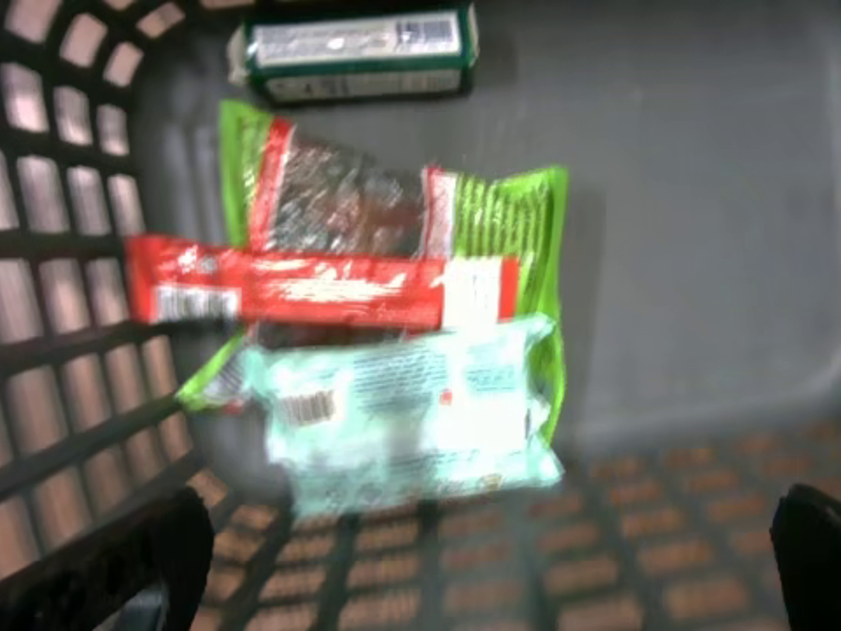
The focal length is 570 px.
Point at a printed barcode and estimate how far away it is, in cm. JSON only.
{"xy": [184, 304], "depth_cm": 22.7}
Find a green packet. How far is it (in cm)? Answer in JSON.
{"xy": [407, 419], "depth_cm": 24.1}
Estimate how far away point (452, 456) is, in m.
0.246
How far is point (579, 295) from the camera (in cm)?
29.2
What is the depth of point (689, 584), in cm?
19.3
